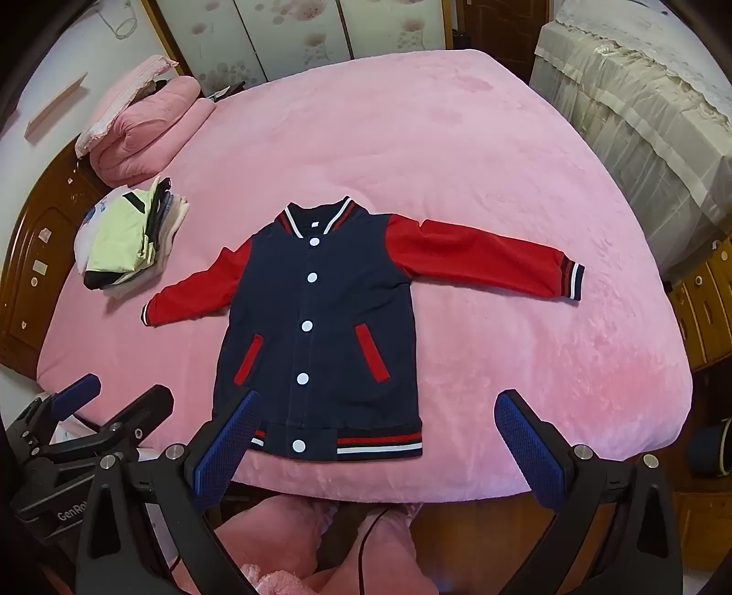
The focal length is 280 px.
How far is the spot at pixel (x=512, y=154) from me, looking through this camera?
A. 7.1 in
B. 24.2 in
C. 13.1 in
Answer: B
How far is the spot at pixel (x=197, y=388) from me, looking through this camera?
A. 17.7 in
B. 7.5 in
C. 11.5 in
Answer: A
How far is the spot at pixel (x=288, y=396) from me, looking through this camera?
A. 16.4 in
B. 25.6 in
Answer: A
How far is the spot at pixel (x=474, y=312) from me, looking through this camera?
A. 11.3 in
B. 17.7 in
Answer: B
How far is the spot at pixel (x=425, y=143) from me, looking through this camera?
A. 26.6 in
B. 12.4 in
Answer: A
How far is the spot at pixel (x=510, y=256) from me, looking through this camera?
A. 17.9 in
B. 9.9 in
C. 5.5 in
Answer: A
